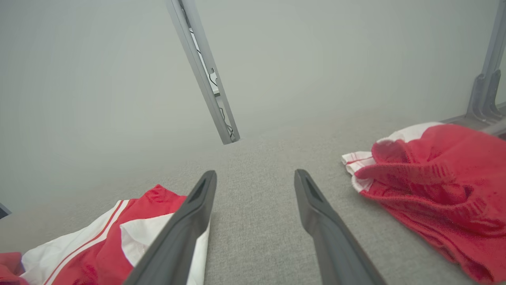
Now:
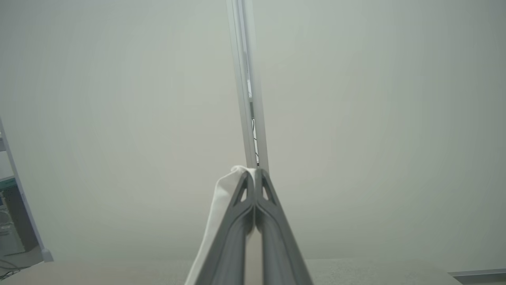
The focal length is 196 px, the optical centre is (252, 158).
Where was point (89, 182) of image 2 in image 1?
[32, 142]
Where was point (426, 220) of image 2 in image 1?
[373, 98]
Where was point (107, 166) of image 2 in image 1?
[43, 118]
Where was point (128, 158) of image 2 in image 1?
[63, 102]
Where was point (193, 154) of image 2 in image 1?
[133, 79]
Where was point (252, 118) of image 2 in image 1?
[185, 21]
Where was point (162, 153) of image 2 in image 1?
[98, 87]
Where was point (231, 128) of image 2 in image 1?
[164, 38]
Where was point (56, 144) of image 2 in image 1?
out of view
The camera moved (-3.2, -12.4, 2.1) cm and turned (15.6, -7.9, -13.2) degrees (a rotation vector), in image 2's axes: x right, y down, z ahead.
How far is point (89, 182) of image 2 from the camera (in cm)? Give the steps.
Same point in image 1: (32, 142)
Lens distortion: too large to triangulate
Depth ≈ 76.4 cm
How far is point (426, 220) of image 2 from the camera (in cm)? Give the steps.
Same point in image 1: (373, 98)
Lens distortion: too large to triangulate
Depth ≈ 64.1 cm
